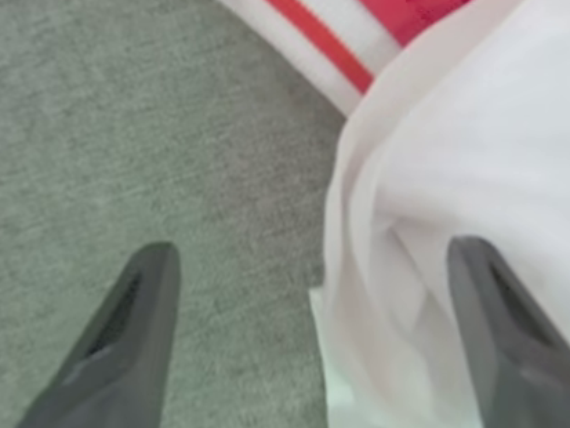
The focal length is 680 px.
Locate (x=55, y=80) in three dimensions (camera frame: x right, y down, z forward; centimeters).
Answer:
(-4.4, -2.5, 12.8)

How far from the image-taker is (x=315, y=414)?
13.9 cm

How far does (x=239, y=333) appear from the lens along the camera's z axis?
0.14 meters

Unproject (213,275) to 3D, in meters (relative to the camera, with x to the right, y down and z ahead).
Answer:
(-0.014, 0.012, 0.134)

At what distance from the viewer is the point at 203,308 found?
0.13 metres

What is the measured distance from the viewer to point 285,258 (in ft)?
0.44

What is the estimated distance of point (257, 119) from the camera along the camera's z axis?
130 millimetres

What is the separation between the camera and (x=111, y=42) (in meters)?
0.13

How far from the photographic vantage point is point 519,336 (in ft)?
0.27

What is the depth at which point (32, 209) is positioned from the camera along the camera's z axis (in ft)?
0.43

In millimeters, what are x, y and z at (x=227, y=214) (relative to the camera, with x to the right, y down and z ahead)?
(-11, 0, 132)

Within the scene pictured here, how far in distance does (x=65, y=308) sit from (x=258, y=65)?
0.06 meters

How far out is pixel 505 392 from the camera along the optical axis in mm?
81
